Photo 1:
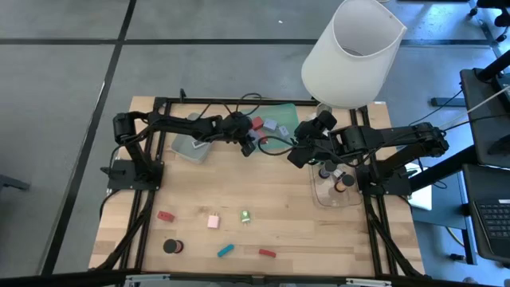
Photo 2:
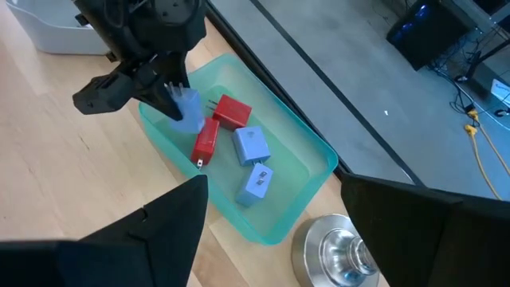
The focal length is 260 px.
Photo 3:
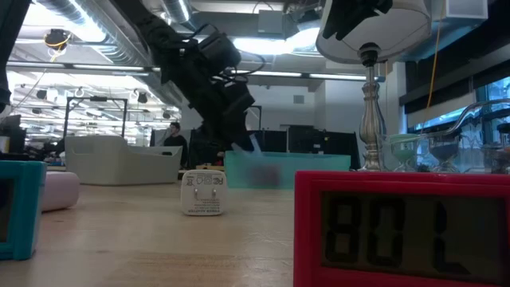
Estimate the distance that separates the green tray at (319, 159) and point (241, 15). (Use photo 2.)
179 cm.
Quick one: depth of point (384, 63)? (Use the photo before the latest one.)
226 cm.
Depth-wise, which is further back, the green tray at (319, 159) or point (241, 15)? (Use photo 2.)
Point (241, 15).
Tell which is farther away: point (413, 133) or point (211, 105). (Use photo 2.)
Point (413, 133).
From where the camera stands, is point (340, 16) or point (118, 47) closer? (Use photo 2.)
Point (118, 47).
